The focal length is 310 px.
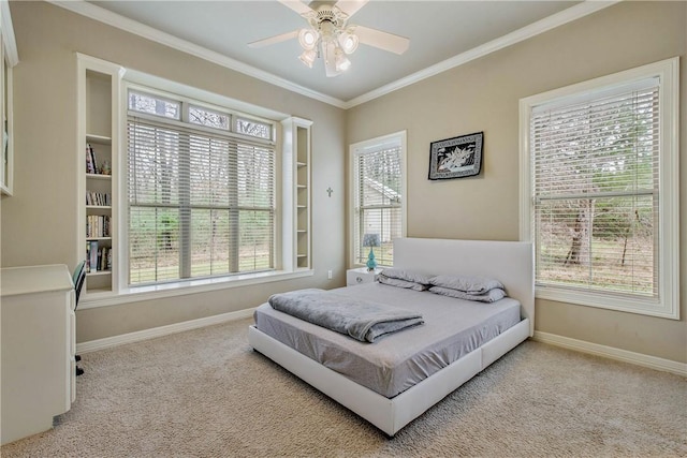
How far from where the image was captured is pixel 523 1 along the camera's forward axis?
271 cm

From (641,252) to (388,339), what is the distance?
2.33 meters

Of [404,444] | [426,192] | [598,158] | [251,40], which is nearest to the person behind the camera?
[404,444]

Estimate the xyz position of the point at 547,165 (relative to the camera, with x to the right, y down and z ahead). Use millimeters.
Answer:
(1999, -619, 3068)

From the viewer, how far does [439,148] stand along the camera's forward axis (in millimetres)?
3818

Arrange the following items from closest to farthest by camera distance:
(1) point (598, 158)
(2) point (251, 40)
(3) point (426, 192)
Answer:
(1) point (598, 158)
(2) point (251, 40)
(3) point (426, 192)

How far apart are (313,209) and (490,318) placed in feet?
9.37

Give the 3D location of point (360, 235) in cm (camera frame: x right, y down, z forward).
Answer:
(26, 10, 496)

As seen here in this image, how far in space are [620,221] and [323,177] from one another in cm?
344

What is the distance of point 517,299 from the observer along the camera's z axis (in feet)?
9.97

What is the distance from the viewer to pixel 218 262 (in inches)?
155

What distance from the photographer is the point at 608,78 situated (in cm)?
266

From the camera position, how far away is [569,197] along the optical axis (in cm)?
293

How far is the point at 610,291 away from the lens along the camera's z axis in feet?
8.95

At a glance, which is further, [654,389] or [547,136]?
[547,136]

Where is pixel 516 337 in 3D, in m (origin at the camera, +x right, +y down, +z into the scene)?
(1.54, 0.96, 2.78)

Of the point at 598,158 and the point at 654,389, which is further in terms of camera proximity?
the point at 598,158

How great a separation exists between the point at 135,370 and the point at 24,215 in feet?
5.07

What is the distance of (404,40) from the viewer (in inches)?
91.0

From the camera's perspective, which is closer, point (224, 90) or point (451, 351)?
point (451, 351)

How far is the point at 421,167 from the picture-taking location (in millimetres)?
4062

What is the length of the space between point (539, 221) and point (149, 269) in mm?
4114

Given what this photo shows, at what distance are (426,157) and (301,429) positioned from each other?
3.29 metres
